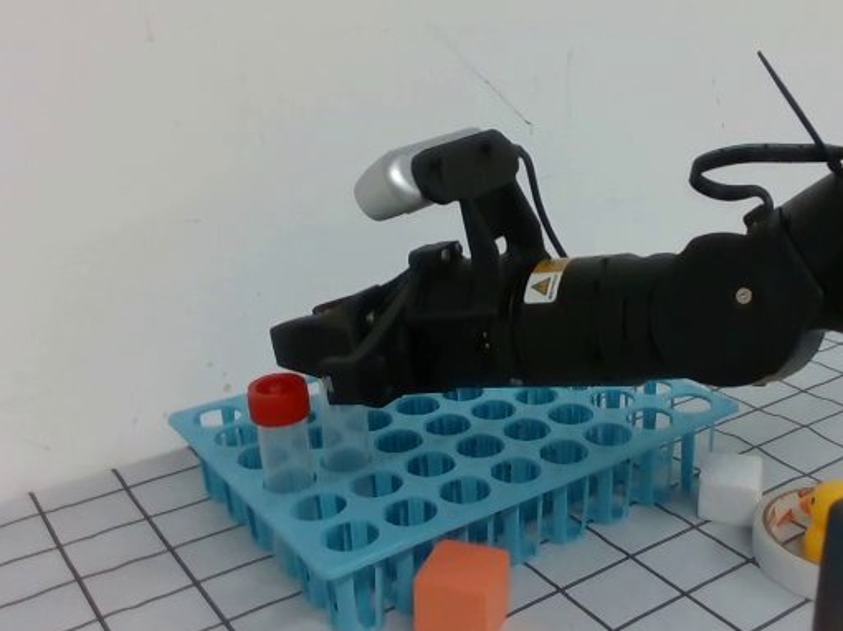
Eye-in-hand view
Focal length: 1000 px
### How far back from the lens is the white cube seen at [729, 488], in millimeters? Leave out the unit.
586

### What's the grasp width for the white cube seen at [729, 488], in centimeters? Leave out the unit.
4

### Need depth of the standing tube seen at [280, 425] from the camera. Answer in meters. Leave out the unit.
0.50

